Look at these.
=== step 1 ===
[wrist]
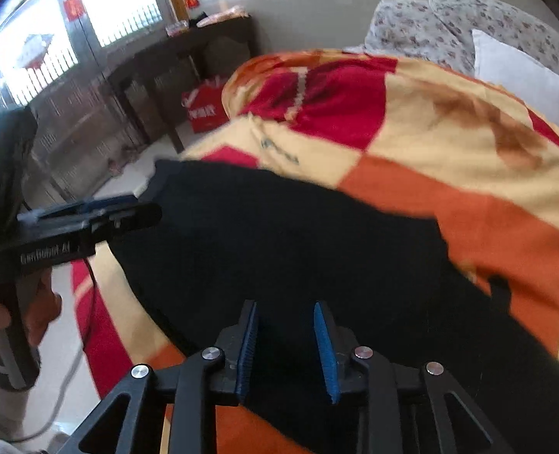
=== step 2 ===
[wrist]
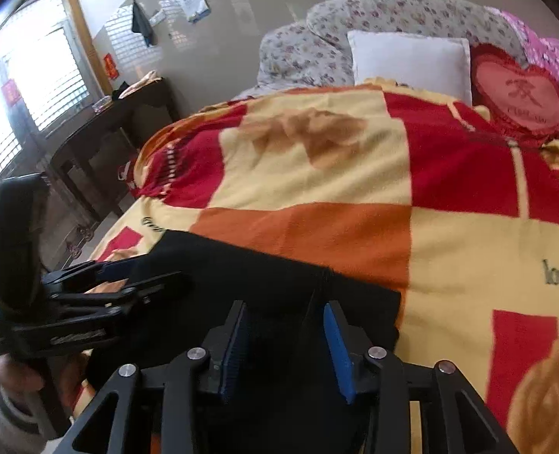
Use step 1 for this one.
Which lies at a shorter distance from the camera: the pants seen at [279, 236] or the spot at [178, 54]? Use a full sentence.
Looking at the pants seen at [279, 236] and the spot at [178, 54], the camera sits closer to the pants seen at [279, 236].
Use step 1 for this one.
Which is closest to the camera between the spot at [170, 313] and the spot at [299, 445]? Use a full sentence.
Depth-wise, of the spot at [170, 313] and the spot at [299, 445], the nearer is the spot at [299, 445].
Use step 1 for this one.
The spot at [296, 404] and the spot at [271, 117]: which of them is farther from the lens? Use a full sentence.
Out of the spot at [296, 404] and the spot at [271, 117], the one further from the camera is the spot at [271, 117].
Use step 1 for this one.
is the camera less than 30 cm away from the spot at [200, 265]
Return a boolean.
true
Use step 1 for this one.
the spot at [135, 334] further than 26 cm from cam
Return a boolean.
false
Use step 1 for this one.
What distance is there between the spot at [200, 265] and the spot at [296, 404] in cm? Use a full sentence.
A straight line from the spot at [200, 265] to the spot at [296, 404] would be 10.7 cm long.
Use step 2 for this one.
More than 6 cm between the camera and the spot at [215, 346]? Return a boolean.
true
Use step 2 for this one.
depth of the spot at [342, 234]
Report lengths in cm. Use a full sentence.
The image puts the spot at [342, 234] at a depth of 21.0 cm.
